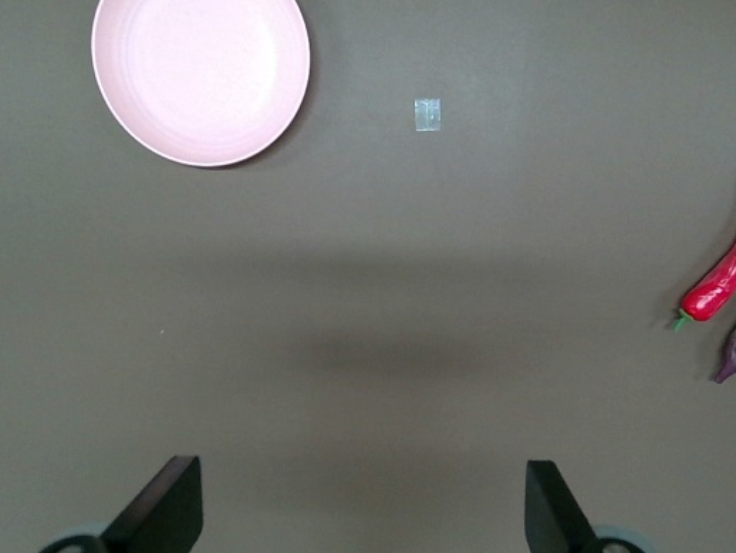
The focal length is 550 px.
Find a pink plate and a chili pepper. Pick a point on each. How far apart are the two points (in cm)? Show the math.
Pink plate: pixel (199, 43), depth ≈ 51.3 cm
Chili pepper: pixel (716, 287), depth ≈ 53.9 cm
Difference in the image plane ≈ 55.0 cm
Depth difference = 53.9 − 51.3 = 2.6 cm
Total distance = √(difference in the image plane² + depth difference²) = √(55.0² + 2.6²) = 55.1 cm
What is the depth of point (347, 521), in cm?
61.2
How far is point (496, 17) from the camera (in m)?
0.52
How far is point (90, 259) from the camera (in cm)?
55.9
